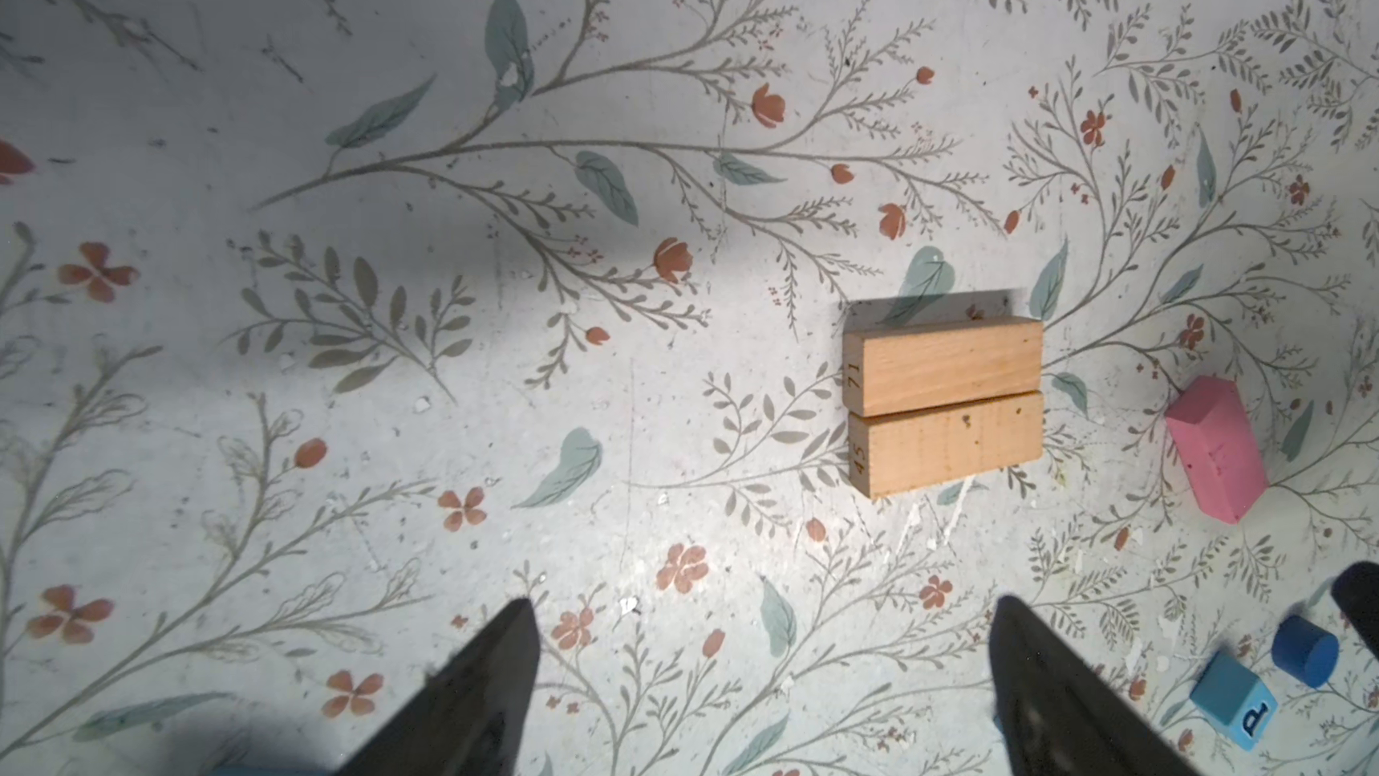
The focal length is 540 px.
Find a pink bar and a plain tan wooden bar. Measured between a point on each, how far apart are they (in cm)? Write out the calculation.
Pink bar: at (1208, 422), depth: about 23.7 cm
Plain tan wooden bar: at (935, 365), depth: about 18.4 cm
Difference in the image plane: about 13.9 cm
Depth difference = 23.7 - 18.4 = 5.3 cm
Total distance = sqrt(difference in the image plane^2 + depth difference^2) = sqrt(13.9^2 + 5.3^2) = 14.9 cm
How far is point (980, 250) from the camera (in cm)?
20.3
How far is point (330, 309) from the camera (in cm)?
13.7
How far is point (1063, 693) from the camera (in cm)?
7.2
